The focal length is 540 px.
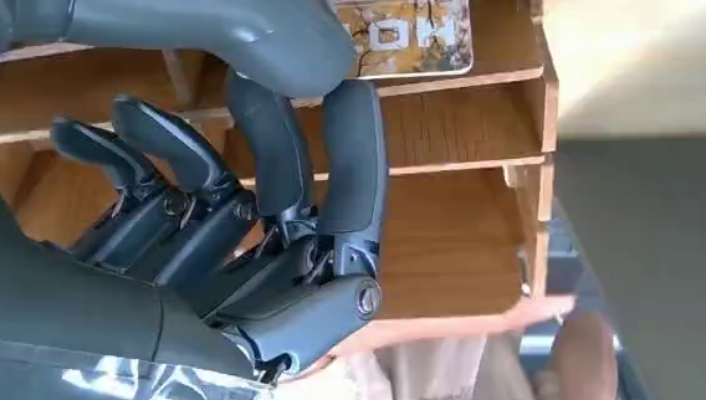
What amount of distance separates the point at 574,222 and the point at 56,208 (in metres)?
0.248

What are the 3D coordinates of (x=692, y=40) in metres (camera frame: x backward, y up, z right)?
(-0.284, 0.084, 0.178)

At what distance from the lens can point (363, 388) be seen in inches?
21.63

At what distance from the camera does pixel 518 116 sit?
0.540ft

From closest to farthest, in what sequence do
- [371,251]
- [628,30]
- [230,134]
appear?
[371,251], [230,134], [628,30]

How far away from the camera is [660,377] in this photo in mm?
200

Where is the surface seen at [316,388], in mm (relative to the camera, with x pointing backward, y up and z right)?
(-531, -184, -36)

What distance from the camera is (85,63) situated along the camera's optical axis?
6.74 inches

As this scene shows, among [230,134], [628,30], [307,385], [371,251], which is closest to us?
[371,251]

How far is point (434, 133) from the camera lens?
167 millimetres

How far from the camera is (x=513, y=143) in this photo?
16.0 cm

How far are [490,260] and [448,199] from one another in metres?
0.029

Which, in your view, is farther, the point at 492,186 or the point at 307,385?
the point at 307,385

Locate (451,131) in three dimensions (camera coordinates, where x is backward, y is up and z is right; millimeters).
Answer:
(-166, 21, 30)

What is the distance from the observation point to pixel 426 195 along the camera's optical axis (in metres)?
0.215

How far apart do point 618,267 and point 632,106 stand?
0.124 metres

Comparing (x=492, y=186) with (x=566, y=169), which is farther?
(x=566, y=169)

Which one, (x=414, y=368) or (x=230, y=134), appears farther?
(x=414, y=368)

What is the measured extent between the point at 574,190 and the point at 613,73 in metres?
0.069

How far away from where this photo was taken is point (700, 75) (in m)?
0.305

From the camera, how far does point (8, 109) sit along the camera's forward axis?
0.169m

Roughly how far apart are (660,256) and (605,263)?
1.02 inches

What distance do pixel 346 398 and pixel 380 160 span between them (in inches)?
17.85
